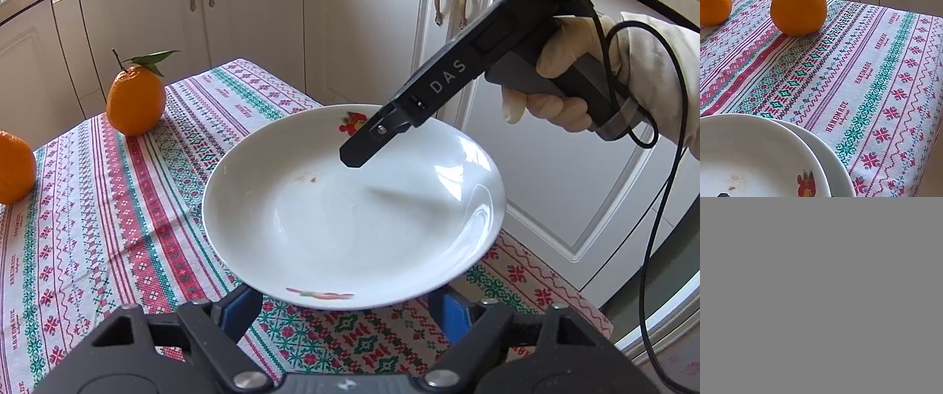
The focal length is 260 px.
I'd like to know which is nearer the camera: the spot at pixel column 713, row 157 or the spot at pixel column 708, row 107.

the spot at pixel column 713, row 157

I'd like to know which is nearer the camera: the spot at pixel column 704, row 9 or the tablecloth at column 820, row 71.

the tablecloth at column 820, row 71

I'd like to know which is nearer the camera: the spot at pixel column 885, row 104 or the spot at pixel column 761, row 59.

the spot at pixel column 885, row 104

